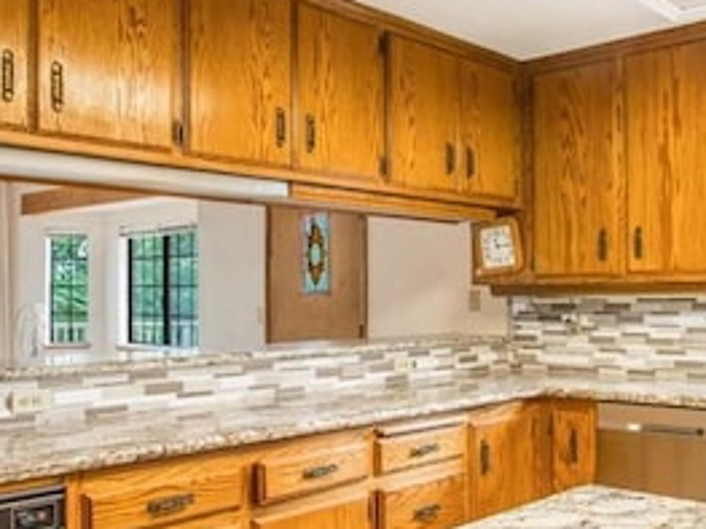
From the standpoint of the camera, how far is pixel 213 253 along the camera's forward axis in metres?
5.10

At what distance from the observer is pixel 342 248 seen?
169 inches

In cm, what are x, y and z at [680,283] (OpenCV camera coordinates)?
(141, 8, 348)

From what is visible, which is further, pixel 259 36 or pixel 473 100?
pixel 473 100

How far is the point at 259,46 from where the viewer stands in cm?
301

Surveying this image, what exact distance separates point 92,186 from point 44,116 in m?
0.38

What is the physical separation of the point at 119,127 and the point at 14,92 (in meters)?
0.30

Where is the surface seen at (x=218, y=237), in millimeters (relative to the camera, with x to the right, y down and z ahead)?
(-743, -144, 4989)

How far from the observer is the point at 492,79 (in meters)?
3.96

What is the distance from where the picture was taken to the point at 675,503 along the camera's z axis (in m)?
1.59

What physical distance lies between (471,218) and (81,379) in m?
1.99

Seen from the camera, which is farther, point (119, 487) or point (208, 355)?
point (208, 355)

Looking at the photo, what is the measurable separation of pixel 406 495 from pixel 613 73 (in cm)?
209

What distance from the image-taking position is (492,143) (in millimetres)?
3921

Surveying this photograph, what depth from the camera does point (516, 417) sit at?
11.3 ft

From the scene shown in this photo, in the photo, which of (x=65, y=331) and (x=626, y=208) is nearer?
(x=626, y=208)

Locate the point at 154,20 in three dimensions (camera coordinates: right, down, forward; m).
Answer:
(-0.59, -0.74, 2.74)

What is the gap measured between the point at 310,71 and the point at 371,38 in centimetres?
38

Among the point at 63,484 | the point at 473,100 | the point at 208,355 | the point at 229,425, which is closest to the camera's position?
the point at 63,484

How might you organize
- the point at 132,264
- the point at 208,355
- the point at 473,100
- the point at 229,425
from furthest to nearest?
the point at 132,264 → the point at 473,100 → the point at 208,355 → the point at 229,425

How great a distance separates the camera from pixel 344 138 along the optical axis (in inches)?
130

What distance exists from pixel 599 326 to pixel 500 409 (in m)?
0.90

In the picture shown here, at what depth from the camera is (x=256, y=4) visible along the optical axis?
301 centimetres
